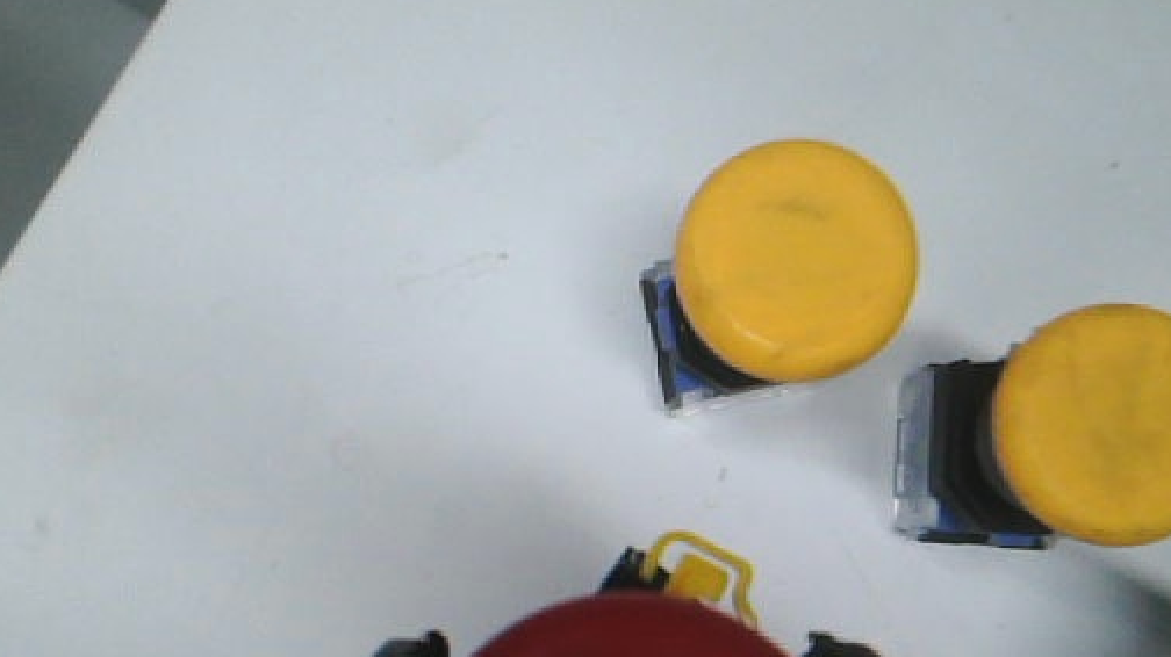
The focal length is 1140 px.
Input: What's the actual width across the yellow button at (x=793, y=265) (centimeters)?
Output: I'd put it at 3.8 centimeters.
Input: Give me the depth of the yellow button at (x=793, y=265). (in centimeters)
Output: It's roughly 17.8 centimeters from the lens.
